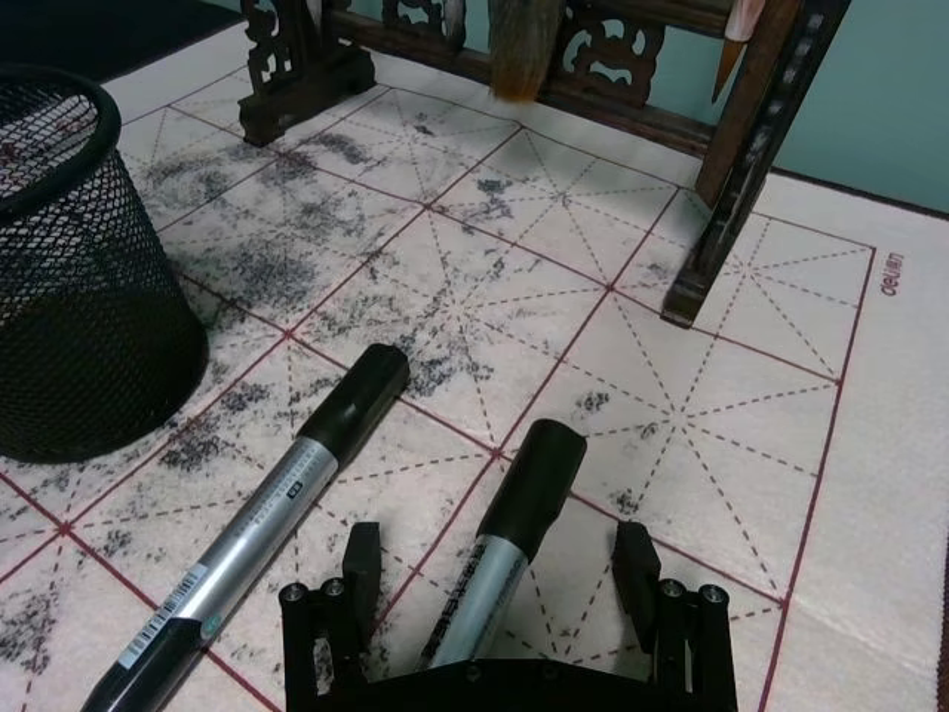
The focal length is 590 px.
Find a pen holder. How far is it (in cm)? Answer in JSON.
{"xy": [82, 295], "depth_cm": 16.6}
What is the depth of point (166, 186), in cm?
30.6
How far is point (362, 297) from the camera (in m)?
0.26
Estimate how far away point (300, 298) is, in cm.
25.4
